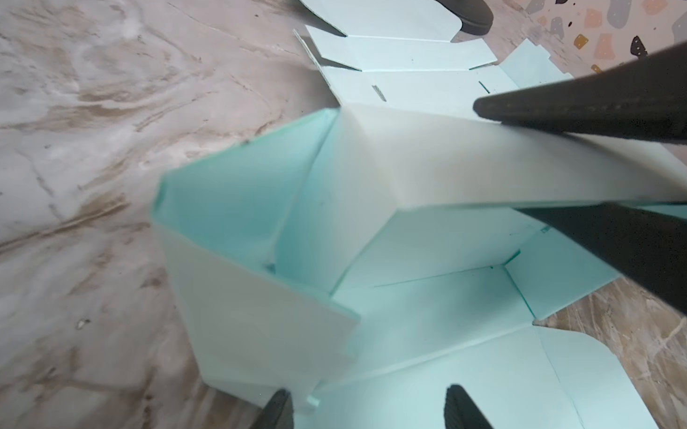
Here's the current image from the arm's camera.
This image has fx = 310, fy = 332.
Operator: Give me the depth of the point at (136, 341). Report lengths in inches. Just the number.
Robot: 5.1
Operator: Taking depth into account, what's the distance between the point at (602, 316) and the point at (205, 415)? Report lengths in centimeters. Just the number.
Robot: 24.9
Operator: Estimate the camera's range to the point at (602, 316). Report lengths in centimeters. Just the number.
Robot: 20.6
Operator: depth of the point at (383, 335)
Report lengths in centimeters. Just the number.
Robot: 15.4
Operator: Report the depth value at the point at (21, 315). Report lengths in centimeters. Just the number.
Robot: 12.6
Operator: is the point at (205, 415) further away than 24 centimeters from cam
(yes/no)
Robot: no
